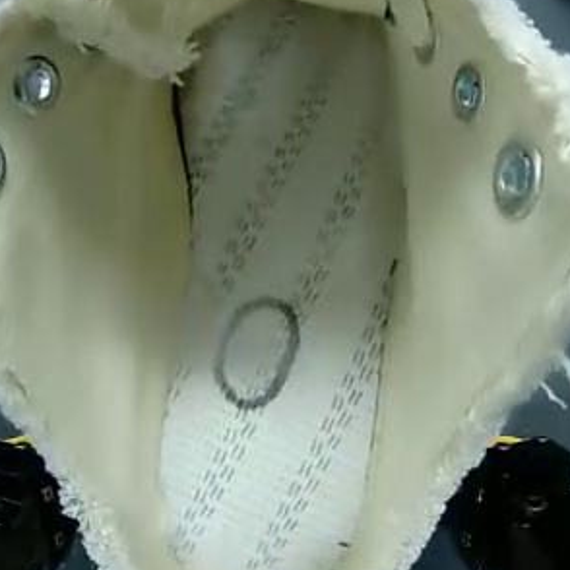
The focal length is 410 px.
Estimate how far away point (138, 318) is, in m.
0.099
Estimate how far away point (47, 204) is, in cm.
6.4
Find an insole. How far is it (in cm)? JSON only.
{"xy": [297, 194], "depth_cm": 12.7}
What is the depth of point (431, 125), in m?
0.069
